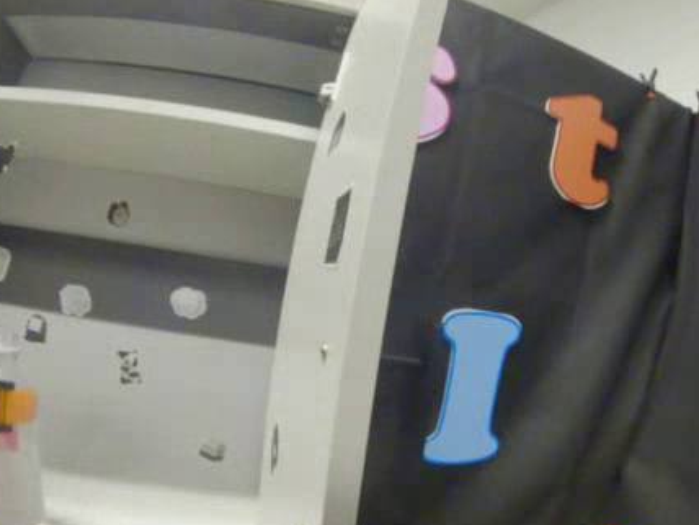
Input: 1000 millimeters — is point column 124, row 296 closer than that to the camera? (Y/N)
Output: Y.
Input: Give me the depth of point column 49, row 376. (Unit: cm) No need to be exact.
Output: 68
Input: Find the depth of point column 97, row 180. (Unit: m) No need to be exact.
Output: 0.71
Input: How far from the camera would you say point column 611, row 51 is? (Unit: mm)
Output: 1521
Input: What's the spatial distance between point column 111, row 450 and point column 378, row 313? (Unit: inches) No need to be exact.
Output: 27
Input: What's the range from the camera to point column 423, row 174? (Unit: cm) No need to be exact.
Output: 94
